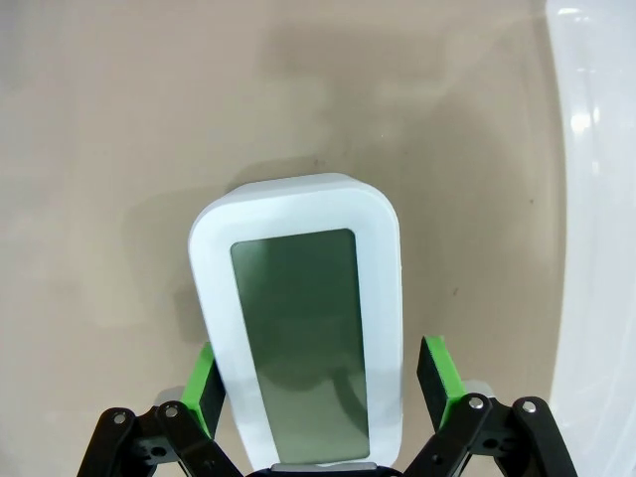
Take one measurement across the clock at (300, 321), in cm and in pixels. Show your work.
True size ~ 6.9 cm
Edges: (206, 324), (401, 318)
Apparent size = sqrt((401 - 206)**2 + (324 - 318)**2) = 195 px
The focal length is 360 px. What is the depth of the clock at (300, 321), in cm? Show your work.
Distance from the camera = focal length * true size / apparent size = 360 * 6.9 / 195 = 12.7 cm
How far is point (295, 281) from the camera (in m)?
0.117
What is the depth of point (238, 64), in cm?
13.6
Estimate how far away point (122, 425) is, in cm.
8.5
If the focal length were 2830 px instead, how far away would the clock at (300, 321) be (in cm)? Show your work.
Distance from the camera = focal length * true size / apparent size = 2830 * 6.9 / 195 = 100.1 cm
